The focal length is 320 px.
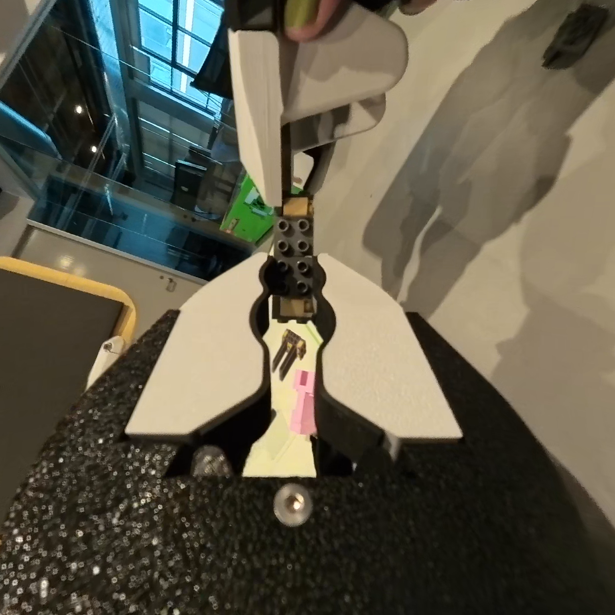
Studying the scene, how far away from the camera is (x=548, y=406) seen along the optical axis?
105mm

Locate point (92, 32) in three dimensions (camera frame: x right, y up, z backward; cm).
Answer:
(-249.8, 321.7, -332.8)

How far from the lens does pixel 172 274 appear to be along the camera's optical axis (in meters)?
3.65

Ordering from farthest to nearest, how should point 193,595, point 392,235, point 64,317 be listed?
point 64,317 > point 392,235 > point 193,595

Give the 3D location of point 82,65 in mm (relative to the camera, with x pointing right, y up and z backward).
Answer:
(-2849, 3072, -3644)

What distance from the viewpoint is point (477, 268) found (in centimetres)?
14.2

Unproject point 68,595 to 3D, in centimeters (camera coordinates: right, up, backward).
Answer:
(-3.0, -3.6, -4.3)

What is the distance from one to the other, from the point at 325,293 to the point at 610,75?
5.05 inches

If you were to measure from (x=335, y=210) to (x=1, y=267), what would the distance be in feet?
1.49

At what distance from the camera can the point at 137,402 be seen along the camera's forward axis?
0.07 metres

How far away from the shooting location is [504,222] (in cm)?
13.6

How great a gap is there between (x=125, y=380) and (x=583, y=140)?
0.17 meters

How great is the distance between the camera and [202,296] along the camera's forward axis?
0.324ft

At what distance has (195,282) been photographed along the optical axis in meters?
3.71

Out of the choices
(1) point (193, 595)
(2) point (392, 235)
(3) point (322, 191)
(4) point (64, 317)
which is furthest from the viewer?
(4) point (64, 317)

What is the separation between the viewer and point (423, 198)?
0.19m

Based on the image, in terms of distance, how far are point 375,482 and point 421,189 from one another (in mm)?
181

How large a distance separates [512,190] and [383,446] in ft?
0.41

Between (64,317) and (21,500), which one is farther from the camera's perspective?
(64,317)

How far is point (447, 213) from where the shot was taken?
0.548 ft

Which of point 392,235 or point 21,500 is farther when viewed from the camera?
point 392,235

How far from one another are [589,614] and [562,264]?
9.6cm
